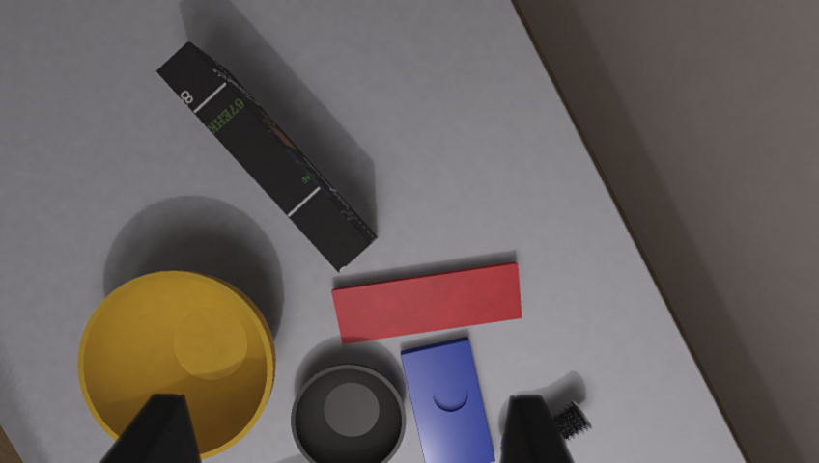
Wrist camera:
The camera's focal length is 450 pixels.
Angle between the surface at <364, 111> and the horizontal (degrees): 0
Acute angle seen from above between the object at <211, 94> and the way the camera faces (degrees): 40
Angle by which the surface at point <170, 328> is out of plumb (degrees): 50
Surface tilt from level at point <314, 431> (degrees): 35
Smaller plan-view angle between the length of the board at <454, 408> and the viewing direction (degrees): 11
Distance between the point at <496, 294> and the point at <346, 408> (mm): 160
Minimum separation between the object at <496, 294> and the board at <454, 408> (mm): 8
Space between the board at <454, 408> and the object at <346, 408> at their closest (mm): 9
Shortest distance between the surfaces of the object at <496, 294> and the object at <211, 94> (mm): 21
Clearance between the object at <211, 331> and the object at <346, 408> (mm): 25
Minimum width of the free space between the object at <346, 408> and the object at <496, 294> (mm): 19
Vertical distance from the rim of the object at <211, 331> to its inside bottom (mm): 57
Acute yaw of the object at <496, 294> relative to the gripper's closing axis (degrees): 9
